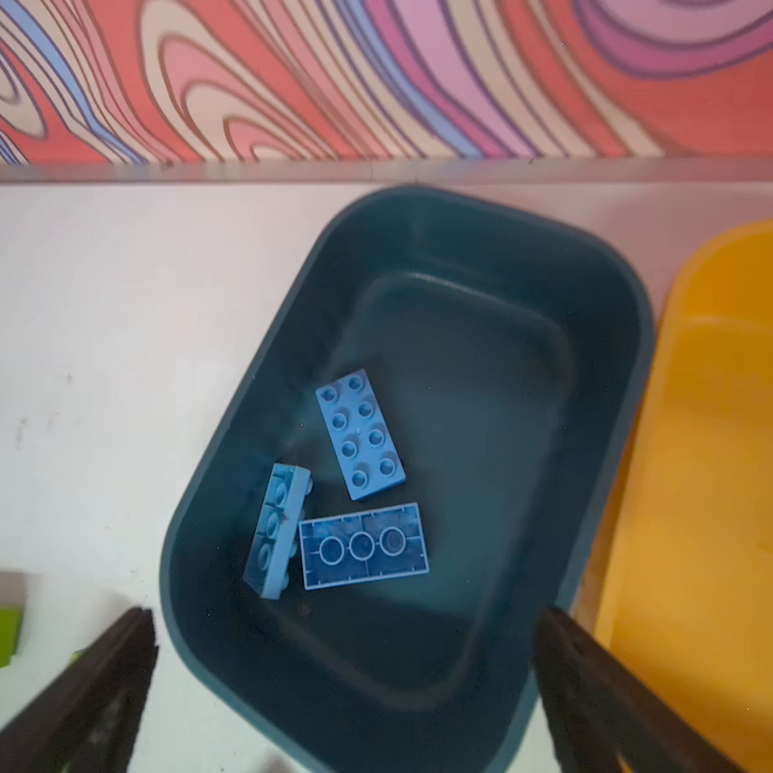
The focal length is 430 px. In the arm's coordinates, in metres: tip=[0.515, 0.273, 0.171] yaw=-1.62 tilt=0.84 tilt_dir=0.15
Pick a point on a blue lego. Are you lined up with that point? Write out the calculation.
Blue lego: at (368, 545)
Where the gripper would land, going straight down: (392, 583)
Error right in the image: about -0.009 m
Error up in the image: about 0.018 m
Image right, in the arm's axes = (cos(yaw), sin(yaw)) = (cos(-1.62), sin(-1.62)) = (-0.049, -0.999)
Image up, in the arm's axes = (-sin(yaw), cos(yaw)) = (0.999, -0.049)
Move = error right * image right + error up * image up = -0.009 * (-0.049, -0.999) + 0.018 * (0.999, -0.049) = (0.018, 0.008) m
Goal = tip + move = (0.515, 0.273) + (0.018, 0.008) = (0.533, 0.281) m
Length of the move = sqrt(0.018^2 + 0.008^2) = 0.01970 m
Lined up (within 0.02 m)? 0.01970 < 0.02, so yes
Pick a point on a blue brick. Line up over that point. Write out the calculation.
Blue brick: at (274, 545)
Where the gripper would land, going straight down: (392, 583)
Error right in the image: about -0.062 m
Error up in the image: about 0.018 m
Image right, in the arm's axes = (cos(yaw), sin(yaw)) = (cos(-1.62), sin(-1.62)) = (-0.049, -0.999)
Image up, in the arm's axes = (-sin(yaw), cos(yaw)) = (0.999, -0.049)
Move = error right * image right + error up * image up = -0.062 * (-0.049, -0.999) + 0.018 * (0.999, -0.049) = (0.021, 0.061) m
Goal = tip + move = (0.515, 0.273) + (0.021, 0.061) = (0.536, 0.334) m
Length of the move = sqrt(0.021^2 + 0.061^2) = 0.065 m
Lined up to begin with (within 0.02 m)? 0.065 >= 0.02, so no
